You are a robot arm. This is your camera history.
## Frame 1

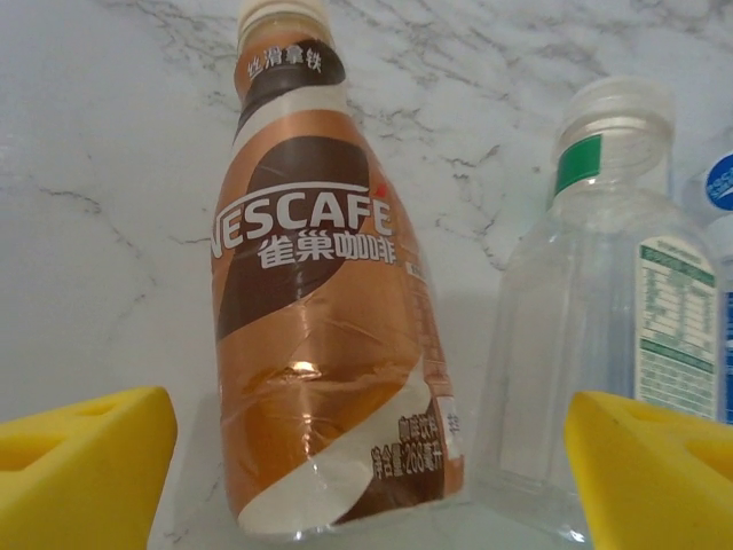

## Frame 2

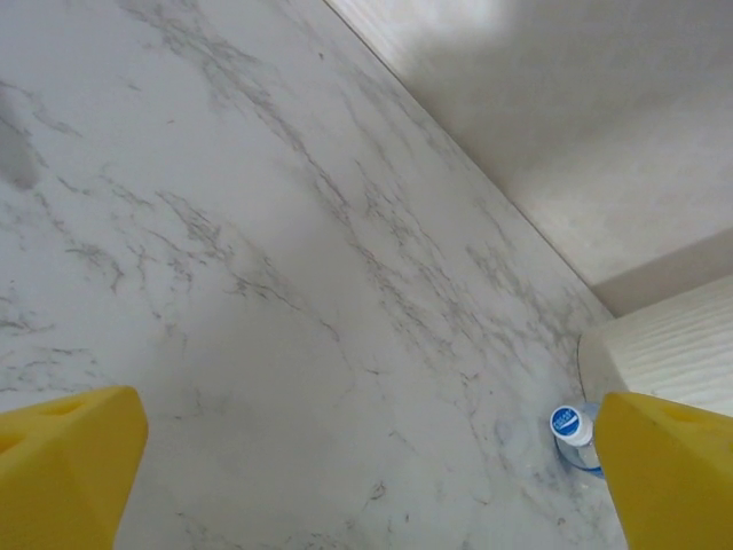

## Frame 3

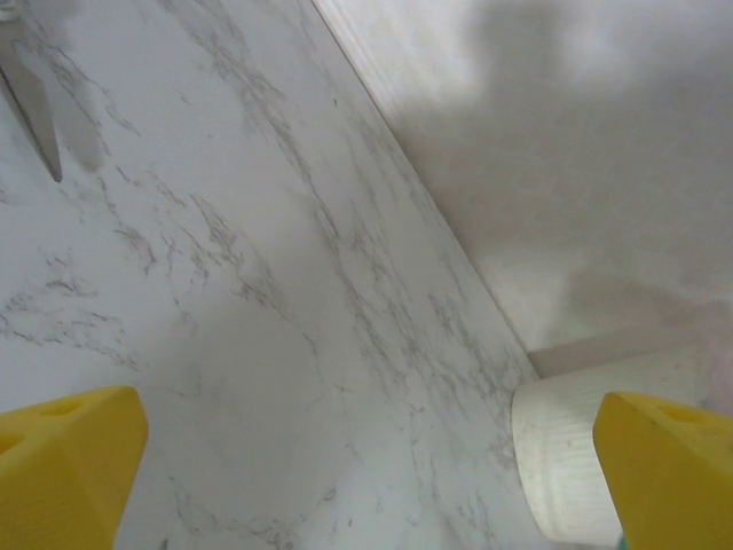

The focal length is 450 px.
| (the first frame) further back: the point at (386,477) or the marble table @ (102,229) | marble table @ (102,229) |
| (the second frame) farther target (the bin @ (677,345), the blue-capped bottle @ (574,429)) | bin |
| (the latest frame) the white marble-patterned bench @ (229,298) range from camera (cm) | 26.3 |
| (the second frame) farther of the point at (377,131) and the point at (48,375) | point at (377,131) |
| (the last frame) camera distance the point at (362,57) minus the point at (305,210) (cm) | 16.3 |
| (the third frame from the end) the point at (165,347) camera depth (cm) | 14.0 |
